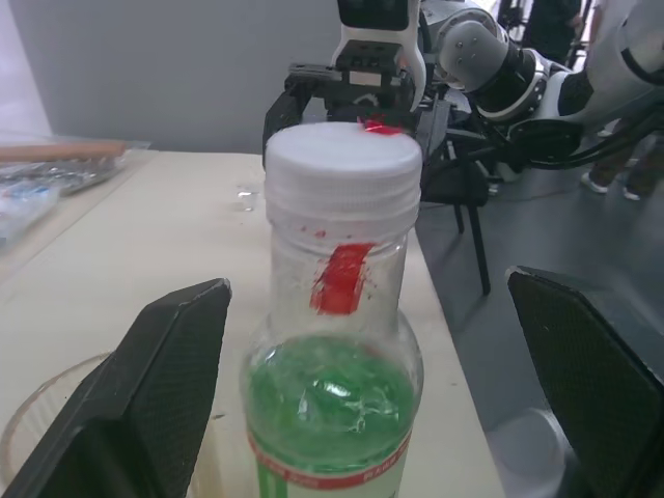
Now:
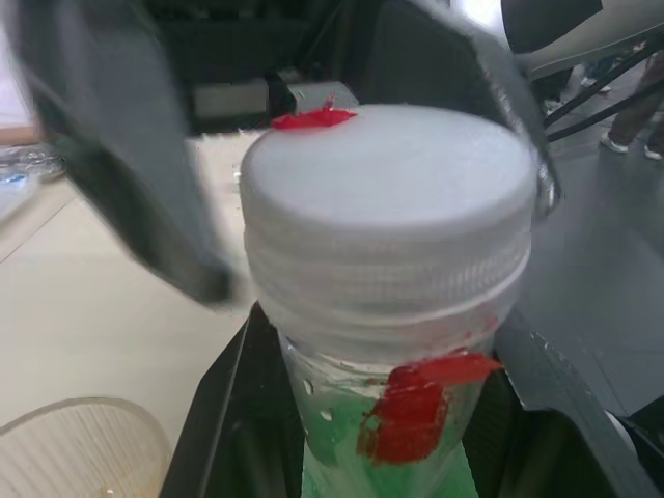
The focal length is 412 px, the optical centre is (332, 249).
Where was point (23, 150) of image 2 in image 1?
[45, 166]
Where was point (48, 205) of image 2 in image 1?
[66, 215]
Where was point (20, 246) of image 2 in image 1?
[42, 249]
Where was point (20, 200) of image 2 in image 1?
[43, 209]
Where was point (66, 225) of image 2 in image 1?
[84, 233]
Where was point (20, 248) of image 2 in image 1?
[42, 251]
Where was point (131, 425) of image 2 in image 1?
hidden
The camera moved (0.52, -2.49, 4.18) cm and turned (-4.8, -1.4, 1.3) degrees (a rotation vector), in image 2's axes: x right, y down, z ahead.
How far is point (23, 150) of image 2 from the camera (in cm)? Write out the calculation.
Match in image 1: (45, 166)
Lens distortion: small
Corrected for the turn = (45, 166) rotated by (4.8, 1.4, -1.3) degrees = (52, 138)
Disparity in x = 52 - 23 = 29 px
Pixels from centre = 52 - 332 = -280 px
Depth = (focal length × move right - pixels from centre × move ahead) / disparity = (412 × 0.52 - (-280) × 4.18) / 29 = (214.24 - (-1170.4)) / 29 = 1384.64 / 29 = 47.7 cm
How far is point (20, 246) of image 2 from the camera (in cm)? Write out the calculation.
Match in image 1: (42, 249)
Lens distortion: small
Corrected for the turn = (42, 249) rotated by (4.8, 1.4, -1.3) degrees = (56, 221)
Disparity in x = 56 - 20 = 36 px
Pixels from centre = 56 - 332 = -276 px
Depth = (focal length × move right - pixels from centre × move ahead) / disparity = (412 × 0.52 - (-276) × 4.18) / 36 = (214.24 - (-1153.68)) / 36 = 1367.92 / 36 = 38.0 cm
